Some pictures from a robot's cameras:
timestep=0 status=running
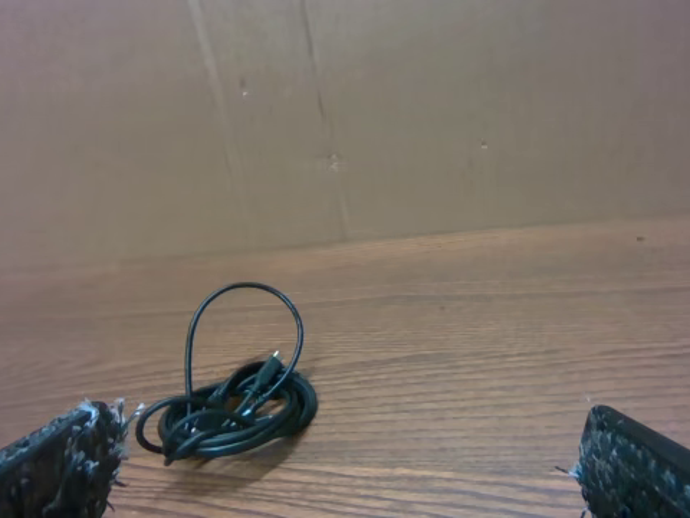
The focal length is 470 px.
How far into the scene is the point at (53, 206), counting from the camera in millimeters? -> 740 mm
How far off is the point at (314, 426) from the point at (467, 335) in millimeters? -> 159 mm
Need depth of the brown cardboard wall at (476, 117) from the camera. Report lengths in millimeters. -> 552 mm
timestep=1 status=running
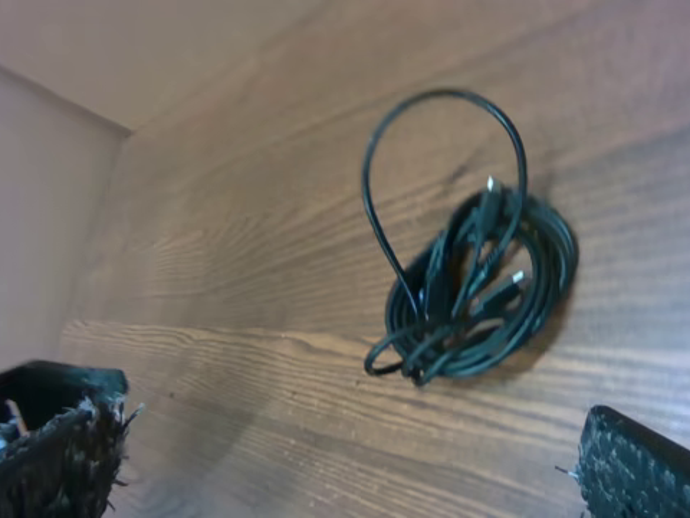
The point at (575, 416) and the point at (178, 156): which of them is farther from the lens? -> the point at (178, 156)
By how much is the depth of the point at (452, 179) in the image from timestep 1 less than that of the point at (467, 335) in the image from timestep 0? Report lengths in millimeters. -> 92 mm
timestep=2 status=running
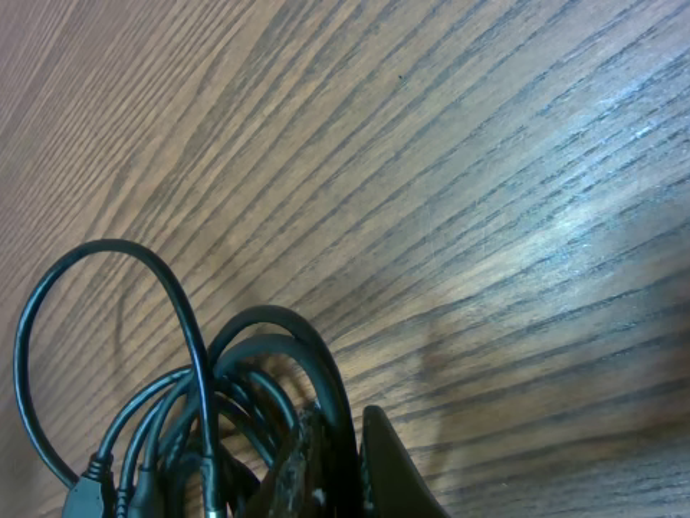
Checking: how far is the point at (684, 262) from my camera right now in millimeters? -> 100 mm
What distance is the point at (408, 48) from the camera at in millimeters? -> 136 mm
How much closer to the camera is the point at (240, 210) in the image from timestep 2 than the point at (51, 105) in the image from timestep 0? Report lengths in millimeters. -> 490 mm
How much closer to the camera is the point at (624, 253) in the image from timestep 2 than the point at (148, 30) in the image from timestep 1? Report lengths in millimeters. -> 523 mm
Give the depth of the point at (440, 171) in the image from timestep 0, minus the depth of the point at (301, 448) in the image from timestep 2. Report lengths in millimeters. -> 516 mm
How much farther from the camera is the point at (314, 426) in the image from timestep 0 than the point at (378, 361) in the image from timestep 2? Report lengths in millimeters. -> 209 mm
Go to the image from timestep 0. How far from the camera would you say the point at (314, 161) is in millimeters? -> 620 mm
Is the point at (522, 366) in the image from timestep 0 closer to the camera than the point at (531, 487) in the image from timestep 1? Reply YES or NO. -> NO
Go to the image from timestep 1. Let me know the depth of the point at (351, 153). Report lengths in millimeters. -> 415 mm
